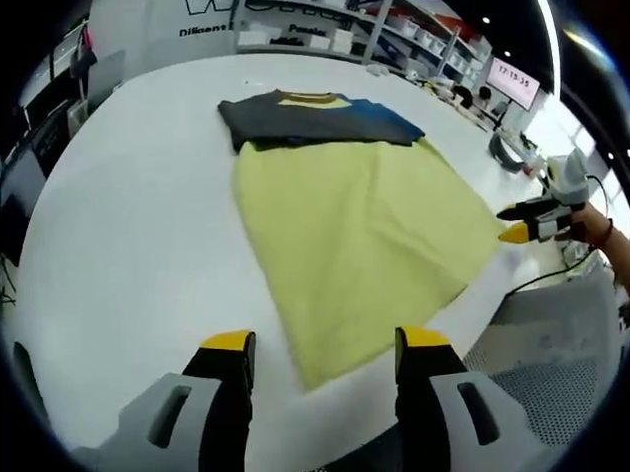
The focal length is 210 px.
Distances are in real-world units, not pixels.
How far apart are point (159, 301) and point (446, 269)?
252 mm

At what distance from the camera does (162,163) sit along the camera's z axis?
0.191 m

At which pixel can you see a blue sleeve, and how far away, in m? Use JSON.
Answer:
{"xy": [391, 119], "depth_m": 0.364}

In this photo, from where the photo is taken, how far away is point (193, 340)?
4.34 inches

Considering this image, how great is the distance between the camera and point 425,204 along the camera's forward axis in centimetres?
23.2

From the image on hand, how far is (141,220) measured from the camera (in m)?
0.147

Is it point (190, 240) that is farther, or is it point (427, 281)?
point (427, 281)

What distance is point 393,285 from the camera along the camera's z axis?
162mm

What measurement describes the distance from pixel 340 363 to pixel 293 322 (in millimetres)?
42

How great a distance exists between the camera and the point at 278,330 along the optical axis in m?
0.127

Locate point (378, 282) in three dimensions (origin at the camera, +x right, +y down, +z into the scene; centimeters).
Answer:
(5.0, 3.7, 16.1)

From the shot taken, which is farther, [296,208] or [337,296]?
[296,208]

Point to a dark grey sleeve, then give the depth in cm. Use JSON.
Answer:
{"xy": [236, 118], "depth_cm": 25.3}

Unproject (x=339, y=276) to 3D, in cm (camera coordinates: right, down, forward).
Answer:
(1.8, 3.1, 15.8)

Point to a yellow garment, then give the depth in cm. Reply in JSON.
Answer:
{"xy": [360, 232], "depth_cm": 18.6}

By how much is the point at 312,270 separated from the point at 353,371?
79 millimetres

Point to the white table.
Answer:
(125, 227)

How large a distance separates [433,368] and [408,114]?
1.874 ft

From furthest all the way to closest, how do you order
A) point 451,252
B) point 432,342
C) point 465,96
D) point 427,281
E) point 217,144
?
point 465,96
point 217,144
point 451,252
point 427,281
point 432,342

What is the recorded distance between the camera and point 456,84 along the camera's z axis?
4.379 ft

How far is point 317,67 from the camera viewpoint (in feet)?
1.978
